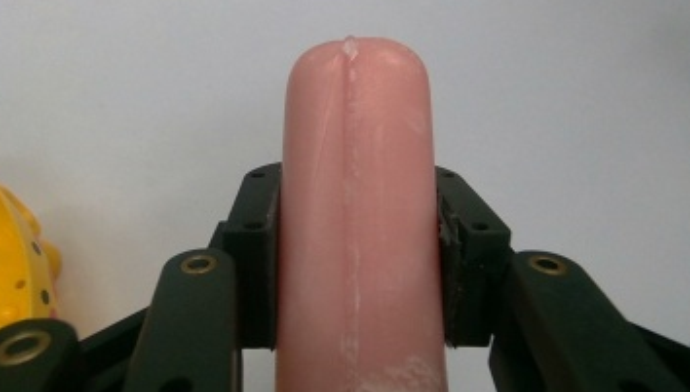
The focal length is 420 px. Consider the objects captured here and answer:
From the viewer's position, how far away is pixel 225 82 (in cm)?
26.8

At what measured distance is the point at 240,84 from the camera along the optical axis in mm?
268

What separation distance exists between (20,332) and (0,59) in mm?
281

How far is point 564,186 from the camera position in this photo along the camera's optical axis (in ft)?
0.86

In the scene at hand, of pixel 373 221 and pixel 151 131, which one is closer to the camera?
pixel 373 221

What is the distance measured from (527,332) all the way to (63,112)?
0.894 feet

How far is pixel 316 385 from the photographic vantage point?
0.08 meters

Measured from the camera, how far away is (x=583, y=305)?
66mm

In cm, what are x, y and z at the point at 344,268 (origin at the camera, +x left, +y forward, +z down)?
(0.0, 8.0, 1.4)

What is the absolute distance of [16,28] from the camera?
269 millimetres

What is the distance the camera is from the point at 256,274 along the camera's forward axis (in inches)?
3.17

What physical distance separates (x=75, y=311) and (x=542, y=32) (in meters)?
0.35

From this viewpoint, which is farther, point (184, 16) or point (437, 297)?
point (184, 16)

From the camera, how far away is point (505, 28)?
0.32 m

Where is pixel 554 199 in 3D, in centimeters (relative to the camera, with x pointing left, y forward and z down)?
(-12.3, 25.6, 0.3)

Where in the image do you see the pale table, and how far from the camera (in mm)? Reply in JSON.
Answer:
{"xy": [589, 92], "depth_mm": 301}

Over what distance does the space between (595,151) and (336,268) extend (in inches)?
10.12

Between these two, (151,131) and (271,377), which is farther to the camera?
(151,131)
